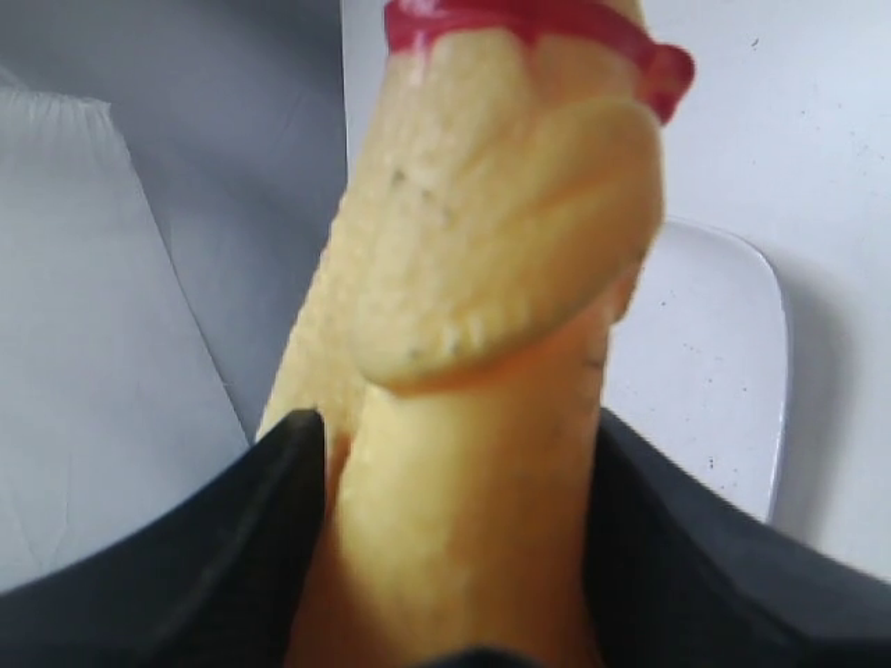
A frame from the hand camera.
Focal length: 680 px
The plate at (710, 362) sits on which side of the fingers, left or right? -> Right
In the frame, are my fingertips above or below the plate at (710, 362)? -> Below
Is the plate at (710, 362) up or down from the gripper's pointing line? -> Down
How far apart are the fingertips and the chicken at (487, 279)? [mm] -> Approx. 48 mm
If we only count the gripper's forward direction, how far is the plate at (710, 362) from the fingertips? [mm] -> Approx. 174 mm
